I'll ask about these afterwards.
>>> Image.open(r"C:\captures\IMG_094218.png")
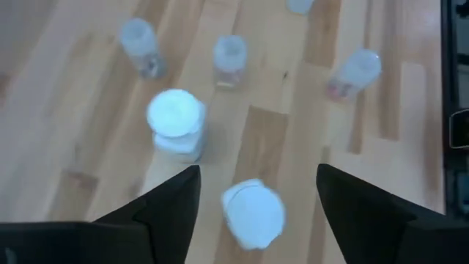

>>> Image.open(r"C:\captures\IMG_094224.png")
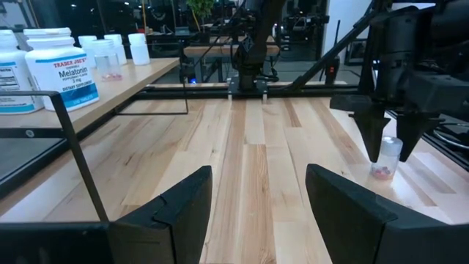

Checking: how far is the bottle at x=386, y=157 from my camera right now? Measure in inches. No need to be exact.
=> 14 inches.
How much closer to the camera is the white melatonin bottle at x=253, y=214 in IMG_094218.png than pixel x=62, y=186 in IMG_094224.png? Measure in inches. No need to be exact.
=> 9 inches.
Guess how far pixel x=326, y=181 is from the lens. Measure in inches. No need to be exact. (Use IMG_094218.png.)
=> 4 inches.
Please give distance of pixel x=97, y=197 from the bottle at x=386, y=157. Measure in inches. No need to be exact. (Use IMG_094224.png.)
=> 16 inches.
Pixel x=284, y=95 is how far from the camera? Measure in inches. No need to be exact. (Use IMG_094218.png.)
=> 11 inches.
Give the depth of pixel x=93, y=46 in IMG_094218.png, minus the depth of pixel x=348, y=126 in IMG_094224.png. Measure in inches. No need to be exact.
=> -10 inches.
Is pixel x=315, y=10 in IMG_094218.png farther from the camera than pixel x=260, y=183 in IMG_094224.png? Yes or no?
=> No.
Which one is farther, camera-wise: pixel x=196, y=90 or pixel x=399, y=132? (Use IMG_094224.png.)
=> Pixel x=196, y=90.
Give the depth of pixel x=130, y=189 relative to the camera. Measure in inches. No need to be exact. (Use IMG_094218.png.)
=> 10 inches.
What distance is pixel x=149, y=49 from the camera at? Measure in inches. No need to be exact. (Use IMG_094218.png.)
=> 9 inches.
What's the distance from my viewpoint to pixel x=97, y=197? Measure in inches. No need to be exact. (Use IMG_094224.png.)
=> 11 inches.
